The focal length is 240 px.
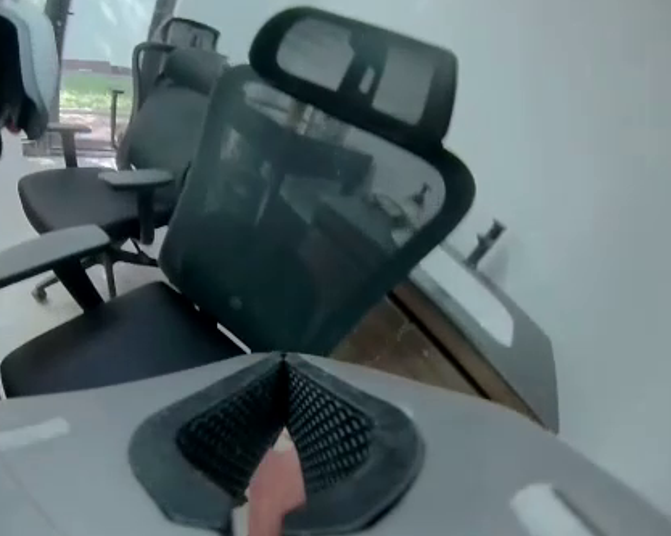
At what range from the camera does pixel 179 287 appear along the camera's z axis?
0.528 meters

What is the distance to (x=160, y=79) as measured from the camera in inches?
28.95

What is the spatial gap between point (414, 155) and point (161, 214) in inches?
32.38

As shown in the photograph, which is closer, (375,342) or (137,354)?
(137,354)

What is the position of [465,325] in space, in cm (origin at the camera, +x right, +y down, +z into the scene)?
(28.7, 13.0, 52.0)

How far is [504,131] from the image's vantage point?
79.7 cm

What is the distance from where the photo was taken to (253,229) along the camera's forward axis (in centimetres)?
43.6

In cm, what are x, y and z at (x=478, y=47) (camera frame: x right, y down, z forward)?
(67.9, -91.0, 75.1)

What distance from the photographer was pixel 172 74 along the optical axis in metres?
0.714

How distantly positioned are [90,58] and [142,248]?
170.9 centimetres

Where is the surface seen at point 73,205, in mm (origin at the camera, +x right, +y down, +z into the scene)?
(-829, -174, 480)

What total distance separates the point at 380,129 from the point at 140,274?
3.973 ft

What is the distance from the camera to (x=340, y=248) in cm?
42.6

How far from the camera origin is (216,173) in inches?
16.58

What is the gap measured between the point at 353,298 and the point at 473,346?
0.302m

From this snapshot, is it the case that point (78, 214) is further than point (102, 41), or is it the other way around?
point (102, 41)

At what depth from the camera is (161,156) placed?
0.772 meters

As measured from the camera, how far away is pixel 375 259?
0.421 m

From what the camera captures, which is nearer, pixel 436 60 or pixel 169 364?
pixel 436 60

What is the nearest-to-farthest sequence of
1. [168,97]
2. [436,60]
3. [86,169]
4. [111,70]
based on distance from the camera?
[436,60], [86,169], [168,97], [111,70]

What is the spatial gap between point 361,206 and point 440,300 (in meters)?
0.294

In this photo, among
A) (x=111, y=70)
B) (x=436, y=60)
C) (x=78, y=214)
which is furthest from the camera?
(x=111, y=70)

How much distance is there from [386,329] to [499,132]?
0.874 metres
